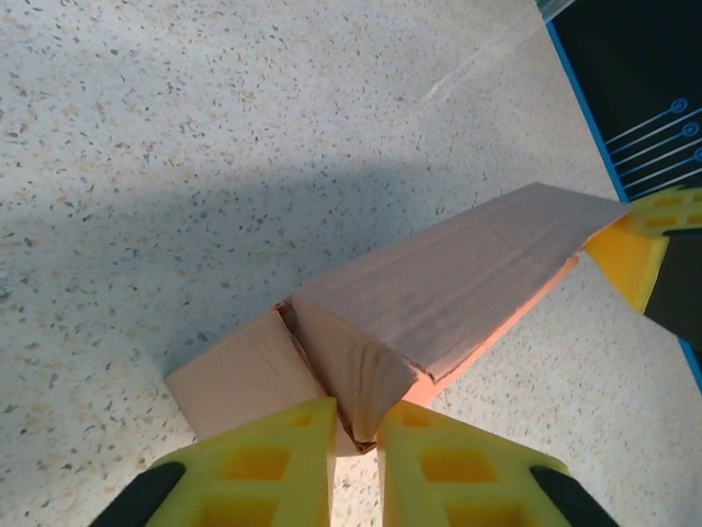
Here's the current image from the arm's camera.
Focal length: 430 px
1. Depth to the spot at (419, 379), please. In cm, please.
8.2 cm.
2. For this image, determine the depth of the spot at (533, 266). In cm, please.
13.1 cm.
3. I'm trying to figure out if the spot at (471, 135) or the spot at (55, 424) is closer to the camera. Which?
The spot at (55, 424).
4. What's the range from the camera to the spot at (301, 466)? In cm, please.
6.3 cm.
